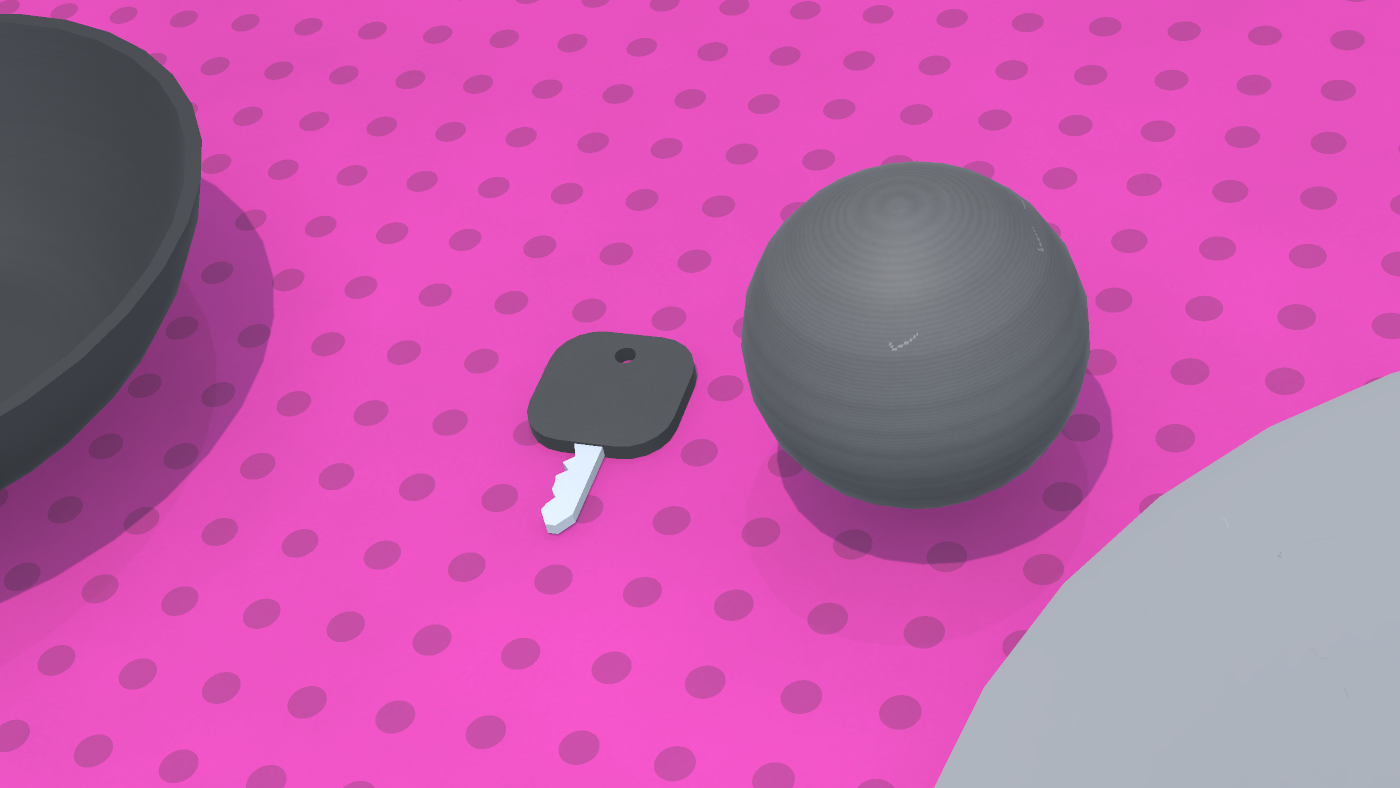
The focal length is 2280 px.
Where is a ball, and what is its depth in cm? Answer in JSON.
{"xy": [915, 335], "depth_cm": 34.5}
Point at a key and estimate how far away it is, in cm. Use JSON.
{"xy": [606, 408], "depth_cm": 40.9}
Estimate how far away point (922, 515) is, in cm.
38.3
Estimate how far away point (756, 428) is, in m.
0.404
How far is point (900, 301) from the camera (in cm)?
34.6
